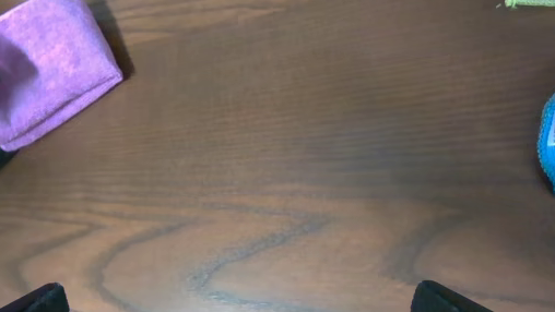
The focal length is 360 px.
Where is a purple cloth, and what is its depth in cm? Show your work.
Location: (45, 48)
Edge pixels: (6, 13), (59, 125)
Size in pixels = √((59 − 6)² + (125 − 13)²) = 124 px
Actual size ≈ 11.6 cm
Distance = focal length × actual size / size in pixels = 360 × 11.6 / 124 = 33.7 cm
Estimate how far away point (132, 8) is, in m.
0.36
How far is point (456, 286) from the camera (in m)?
0.21
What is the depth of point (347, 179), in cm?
24.7
